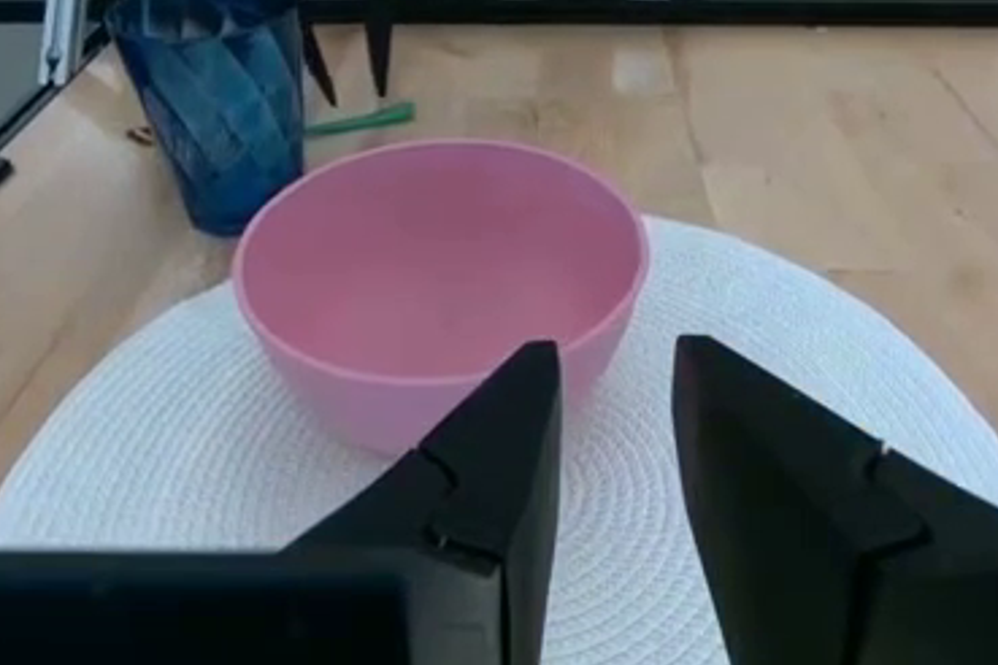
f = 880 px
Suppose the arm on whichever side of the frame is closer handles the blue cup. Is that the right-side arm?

no

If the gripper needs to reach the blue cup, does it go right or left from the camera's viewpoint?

left

